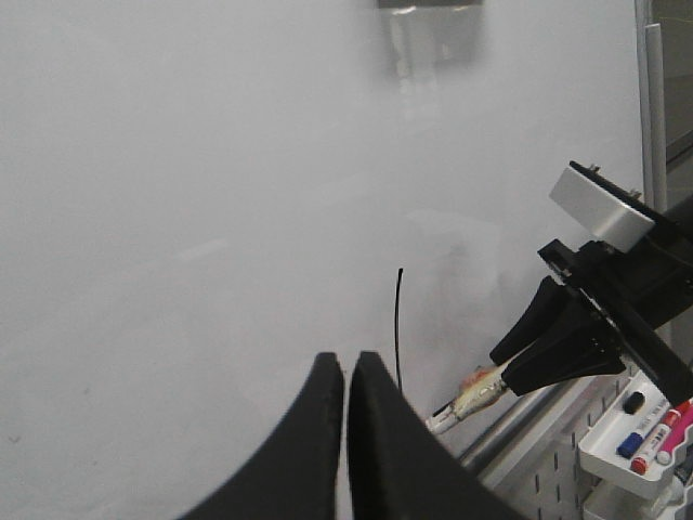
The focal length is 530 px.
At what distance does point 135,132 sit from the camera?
9.65 inches

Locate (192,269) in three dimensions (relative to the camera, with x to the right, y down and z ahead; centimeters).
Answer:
(-7.8, 1.5, 26.8)

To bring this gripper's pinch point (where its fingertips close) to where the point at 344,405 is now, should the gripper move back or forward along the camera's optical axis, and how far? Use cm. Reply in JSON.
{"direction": "forward", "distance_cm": 4.5}

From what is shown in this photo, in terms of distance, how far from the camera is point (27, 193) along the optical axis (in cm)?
21.9

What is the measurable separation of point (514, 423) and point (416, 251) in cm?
21.3

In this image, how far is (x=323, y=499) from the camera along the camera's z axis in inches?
2.49

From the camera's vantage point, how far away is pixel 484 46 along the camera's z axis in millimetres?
415

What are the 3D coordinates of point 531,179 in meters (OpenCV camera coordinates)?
(0.163, -0.053, 0.476)

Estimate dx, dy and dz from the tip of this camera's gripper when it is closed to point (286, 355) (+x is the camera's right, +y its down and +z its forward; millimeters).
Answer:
(-35, 35, 194)

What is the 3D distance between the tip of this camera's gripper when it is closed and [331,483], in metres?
0.049

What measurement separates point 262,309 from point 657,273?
0.233m

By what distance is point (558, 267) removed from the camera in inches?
14.34

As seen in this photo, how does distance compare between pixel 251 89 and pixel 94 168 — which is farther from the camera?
pixel 251 89

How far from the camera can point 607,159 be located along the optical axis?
582 millimetres

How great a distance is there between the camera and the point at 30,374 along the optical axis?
22.5cm

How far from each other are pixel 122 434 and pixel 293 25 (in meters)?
0.228

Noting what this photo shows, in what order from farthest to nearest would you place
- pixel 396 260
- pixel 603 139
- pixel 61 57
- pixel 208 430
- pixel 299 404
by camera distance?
pixel 603 139, pixel 396 260, pixel 208 430, pixel 61 57, pixel 299 404

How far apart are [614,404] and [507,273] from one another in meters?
0.327

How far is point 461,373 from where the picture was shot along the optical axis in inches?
16.92

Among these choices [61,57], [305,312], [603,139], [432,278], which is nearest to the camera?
[61,57]

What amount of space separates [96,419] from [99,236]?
83 millimetres

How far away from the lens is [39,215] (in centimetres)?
22.3

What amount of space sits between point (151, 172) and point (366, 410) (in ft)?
0.649

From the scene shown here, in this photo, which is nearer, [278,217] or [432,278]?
[278,217]

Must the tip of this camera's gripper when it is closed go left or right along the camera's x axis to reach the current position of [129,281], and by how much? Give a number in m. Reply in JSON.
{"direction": "left", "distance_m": 0.100}

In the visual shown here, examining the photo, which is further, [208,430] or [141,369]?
[208,430]

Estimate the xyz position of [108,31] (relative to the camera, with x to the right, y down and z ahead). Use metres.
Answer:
(-0.104, -0.090, 0.235)
